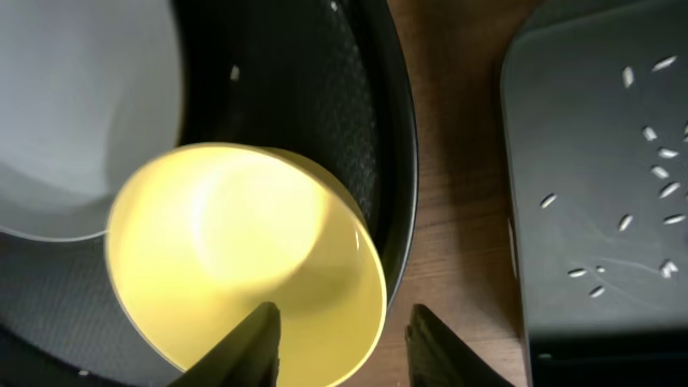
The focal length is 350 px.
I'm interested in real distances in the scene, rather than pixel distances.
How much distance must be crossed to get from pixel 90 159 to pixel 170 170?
82mm

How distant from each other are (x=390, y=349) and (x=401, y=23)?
0.17m

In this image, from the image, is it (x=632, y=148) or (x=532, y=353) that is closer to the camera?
(x=632, y=148)

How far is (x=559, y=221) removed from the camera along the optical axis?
0.16 meters

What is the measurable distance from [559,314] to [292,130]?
161 millimetres

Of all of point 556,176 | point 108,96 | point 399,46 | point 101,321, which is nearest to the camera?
point 399,46

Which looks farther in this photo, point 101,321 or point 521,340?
point 101,321

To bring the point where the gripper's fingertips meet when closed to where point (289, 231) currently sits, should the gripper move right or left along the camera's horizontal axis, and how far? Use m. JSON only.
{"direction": "left", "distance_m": 0.026}

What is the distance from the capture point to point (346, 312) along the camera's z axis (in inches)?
6.71

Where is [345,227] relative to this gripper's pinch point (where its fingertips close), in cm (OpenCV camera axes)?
(0.2, -1.8, 7.7)

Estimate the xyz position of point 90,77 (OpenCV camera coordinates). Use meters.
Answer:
(-0.124, -0.057, 0.172)

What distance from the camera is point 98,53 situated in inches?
6.56

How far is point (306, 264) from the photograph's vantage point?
185mm

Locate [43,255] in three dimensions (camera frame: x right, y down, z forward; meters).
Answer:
(-0.188, 0.040, 0.218)

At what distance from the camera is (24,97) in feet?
0.59

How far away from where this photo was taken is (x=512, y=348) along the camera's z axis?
7.41 inches

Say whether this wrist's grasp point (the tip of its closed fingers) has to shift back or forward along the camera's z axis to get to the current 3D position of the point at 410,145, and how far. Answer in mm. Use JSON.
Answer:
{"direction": "forward", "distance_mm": 46}

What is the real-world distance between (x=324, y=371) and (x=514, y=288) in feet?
0.34

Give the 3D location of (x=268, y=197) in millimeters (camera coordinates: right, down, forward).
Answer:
(-36, 2, 174)

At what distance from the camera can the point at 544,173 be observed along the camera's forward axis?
0.15 metres

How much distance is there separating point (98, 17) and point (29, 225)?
120 millimetres

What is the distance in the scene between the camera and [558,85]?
0.14 meters

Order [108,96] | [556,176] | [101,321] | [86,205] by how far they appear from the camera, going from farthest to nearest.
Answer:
[101,321], [86,205], [108,96], [556,176]

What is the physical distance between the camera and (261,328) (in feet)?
0.26

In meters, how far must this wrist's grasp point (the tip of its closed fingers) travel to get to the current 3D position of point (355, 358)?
0.06

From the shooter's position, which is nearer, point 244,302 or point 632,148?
point 632,148

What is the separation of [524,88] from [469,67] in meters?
0.02
